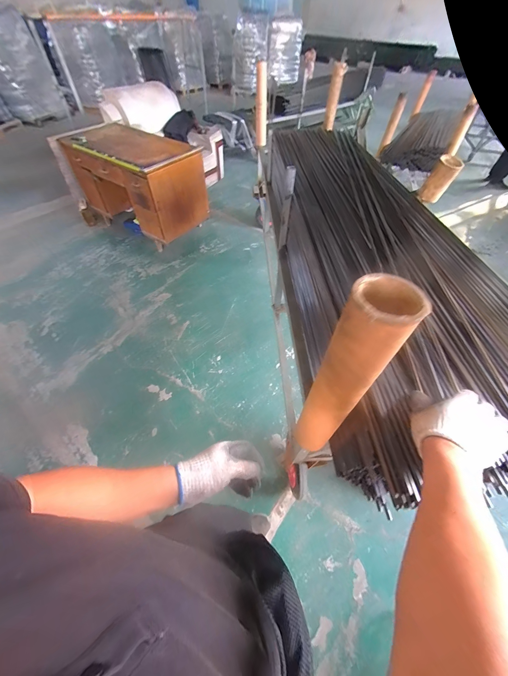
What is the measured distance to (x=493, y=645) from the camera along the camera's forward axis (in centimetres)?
18.3

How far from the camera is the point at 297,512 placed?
4.103 feet

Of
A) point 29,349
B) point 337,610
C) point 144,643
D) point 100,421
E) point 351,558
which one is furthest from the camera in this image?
point 29,349

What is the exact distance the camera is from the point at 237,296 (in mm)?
2147

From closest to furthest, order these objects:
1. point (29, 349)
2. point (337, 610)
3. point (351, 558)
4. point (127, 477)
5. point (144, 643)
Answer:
point (144, 643) → point (127, 477) → point (337, 610) → point (351, 558) → point (29, 349)

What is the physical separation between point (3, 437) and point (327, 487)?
189.1cm

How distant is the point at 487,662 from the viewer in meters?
0.178

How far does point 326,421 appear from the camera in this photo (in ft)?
1.803

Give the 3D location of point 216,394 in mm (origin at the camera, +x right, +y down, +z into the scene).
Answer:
(-238, 361, 1618)

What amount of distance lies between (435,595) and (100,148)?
114.71 inches

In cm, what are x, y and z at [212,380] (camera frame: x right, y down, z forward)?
(-27.7, 27.9, 167.4)

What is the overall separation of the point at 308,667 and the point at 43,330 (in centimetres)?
231.9

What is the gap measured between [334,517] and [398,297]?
131.5 centimetres

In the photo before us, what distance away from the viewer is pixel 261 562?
0.392m

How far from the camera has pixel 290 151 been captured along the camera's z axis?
1.435 m

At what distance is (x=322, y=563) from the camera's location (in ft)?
3.741

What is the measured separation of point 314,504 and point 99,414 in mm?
1337

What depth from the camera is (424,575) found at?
244 millimetres

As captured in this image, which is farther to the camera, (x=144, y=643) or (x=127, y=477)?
(x=127, y=477)

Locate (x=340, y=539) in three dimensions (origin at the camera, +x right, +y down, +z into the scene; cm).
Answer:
(40.9, 95.1, 119.1)

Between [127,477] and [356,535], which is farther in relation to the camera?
[356,535]

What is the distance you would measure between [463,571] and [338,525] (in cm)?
123.5

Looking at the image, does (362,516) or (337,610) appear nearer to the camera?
(337,610)
